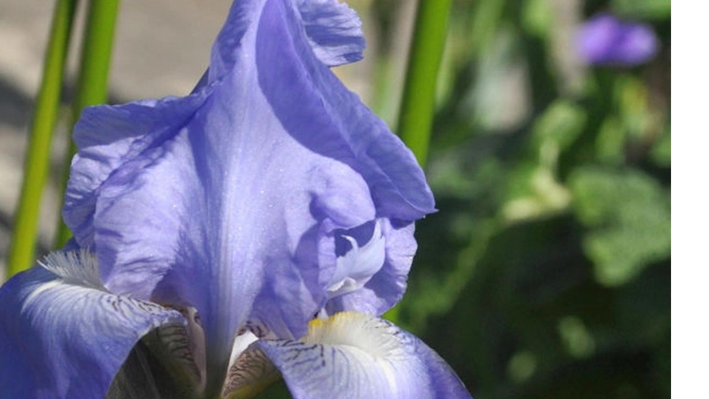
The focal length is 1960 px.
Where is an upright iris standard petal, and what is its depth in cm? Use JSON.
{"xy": [248, 170], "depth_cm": 34.0}
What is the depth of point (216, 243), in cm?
34.0
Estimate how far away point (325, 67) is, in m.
0.34
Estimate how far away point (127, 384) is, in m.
0.35
